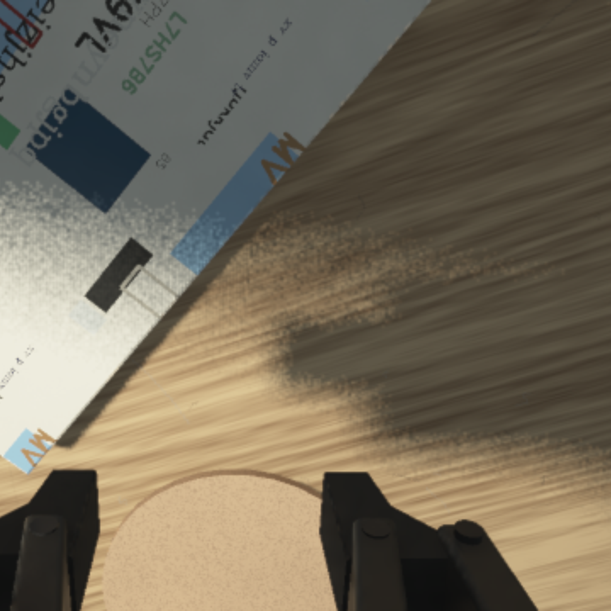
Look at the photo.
For alignment with the box seen at (55, 187), the direction of travel is left.
Reaching the coaster seen at (221, 547) means the fingers travel 0.00 metres right, 0.09 metres down and 0.10 metres forward.
Compared with the fingertips, the spot at pixel (584, 325) sits off to the side by 0.12 metres right.
To point right at the spot at pixel (594, 39), I need to shift 0.11 metres right and 0.09 metres up.
Along the camera's viewing axis, the box seen at (55, 187) is 0.20 metres out.
The depth at the spot at pixel (594, 39) is 0.20 metres.
